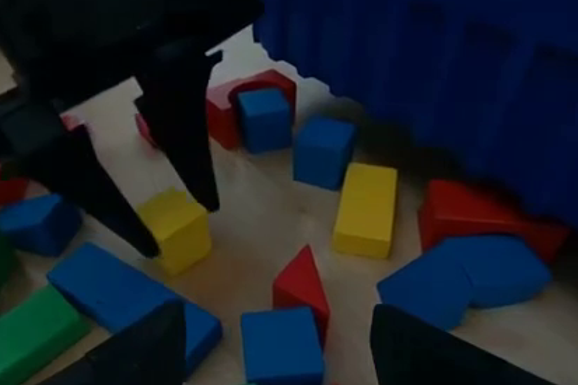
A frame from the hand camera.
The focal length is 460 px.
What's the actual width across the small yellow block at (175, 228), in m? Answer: 0.028
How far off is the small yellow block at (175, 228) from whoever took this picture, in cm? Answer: 22.6
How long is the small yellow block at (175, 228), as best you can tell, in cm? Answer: 4.1
